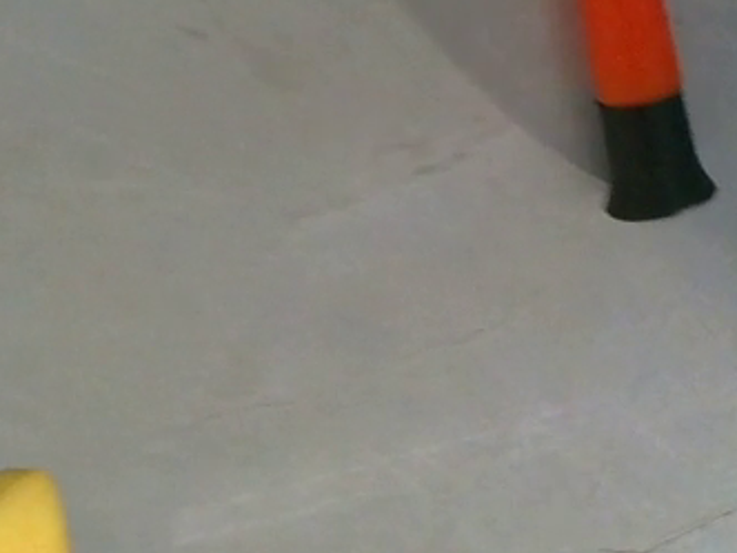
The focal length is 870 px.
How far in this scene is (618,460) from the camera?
0.14m

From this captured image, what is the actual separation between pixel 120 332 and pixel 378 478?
0.149 ft

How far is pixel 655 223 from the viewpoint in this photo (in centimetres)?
13.1

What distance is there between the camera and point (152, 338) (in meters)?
0.13

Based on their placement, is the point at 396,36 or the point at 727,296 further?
the point at 727,296

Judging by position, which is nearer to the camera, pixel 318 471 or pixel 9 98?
pixel 9 98

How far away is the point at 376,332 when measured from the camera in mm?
132

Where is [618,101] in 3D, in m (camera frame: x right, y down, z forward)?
(0.034, -0.024, 0.115)

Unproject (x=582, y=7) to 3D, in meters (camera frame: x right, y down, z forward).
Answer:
(0.029, -0.036, 0.113)

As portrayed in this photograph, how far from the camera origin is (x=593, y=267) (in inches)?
5.21

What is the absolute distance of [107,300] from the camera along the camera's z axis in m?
0.12

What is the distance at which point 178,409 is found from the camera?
0.13 metres

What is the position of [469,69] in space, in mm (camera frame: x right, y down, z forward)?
(14, -29, 119)

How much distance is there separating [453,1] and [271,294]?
49mm

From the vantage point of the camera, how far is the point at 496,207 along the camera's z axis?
0.417ft

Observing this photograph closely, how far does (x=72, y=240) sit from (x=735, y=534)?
0.12 meters

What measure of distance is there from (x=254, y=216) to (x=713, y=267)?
7.2 centimetres

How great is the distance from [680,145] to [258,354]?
2.64 inches

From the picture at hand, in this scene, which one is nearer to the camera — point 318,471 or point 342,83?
point 342,83

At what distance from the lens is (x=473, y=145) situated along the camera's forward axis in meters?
0.12
